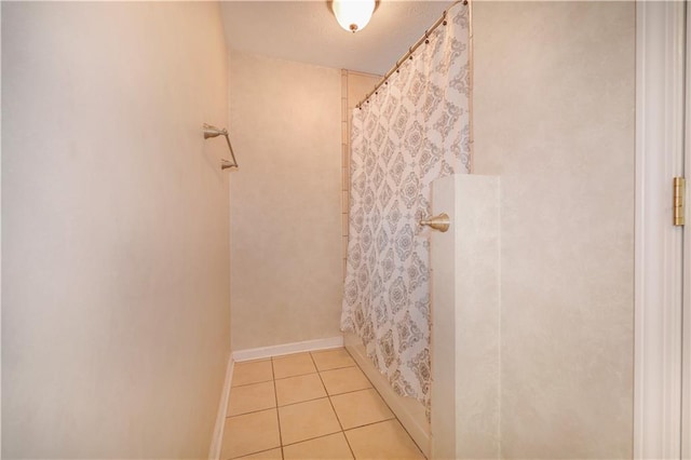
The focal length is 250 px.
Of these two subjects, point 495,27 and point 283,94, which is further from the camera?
point 283,94

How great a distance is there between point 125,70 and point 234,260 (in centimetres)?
164

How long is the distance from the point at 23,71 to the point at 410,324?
1297mm

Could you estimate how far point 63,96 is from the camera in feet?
1.05

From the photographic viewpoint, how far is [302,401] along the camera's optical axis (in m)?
1.51

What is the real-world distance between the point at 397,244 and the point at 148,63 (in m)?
1.15

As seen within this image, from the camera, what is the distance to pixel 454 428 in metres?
0.81

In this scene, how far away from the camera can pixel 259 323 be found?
2002 millimetres

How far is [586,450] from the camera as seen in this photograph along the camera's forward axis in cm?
60

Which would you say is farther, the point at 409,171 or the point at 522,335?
the point at 409,171

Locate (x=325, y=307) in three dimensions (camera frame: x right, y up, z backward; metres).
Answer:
(-0.17, -0.65, -2.16)

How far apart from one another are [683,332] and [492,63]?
0.81 metres

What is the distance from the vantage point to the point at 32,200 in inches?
11.0

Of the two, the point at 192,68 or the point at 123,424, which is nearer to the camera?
the point at 123,424

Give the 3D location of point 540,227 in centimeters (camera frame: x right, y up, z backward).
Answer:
(52, 1, -68)

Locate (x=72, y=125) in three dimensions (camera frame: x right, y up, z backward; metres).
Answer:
(-0.36, 0.14, -0.34)

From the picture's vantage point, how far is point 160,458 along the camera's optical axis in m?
0.56

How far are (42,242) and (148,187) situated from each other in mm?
300

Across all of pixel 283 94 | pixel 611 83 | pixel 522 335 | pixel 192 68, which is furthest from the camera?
pixel 283 94

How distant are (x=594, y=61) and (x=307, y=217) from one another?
70.1 inches

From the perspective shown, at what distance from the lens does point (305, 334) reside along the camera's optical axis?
2.11 m

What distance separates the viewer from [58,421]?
0.97 ft

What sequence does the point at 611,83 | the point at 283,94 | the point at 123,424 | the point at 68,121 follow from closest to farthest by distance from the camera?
the point at 68,121 → the point at 123,424 → the point at 611,83 → the point at 283,94
